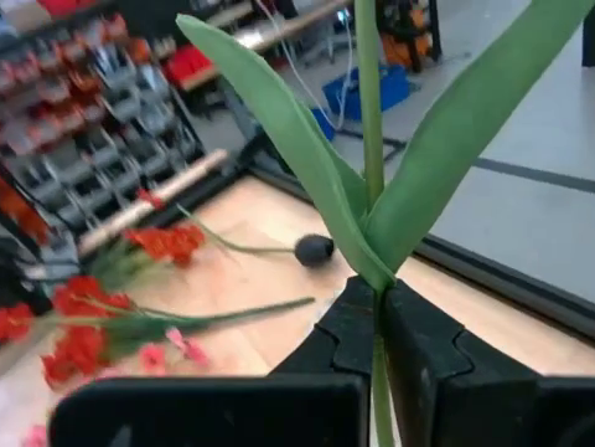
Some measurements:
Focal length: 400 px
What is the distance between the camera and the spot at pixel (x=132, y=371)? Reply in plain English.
The spot at pixel (x=132, y=371) sits 40.4 cm from the camera.
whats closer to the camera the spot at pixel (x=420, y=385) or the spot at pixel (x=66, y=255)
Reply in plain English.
When the spot at pixel (x=420, y=385) and the spot at pixel (x=66, y=255) are compared by distance to the camera, the closer is the spot at pixel (x=420, y=385).
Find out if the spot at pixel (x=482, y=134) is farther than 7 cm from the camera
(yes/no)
yes
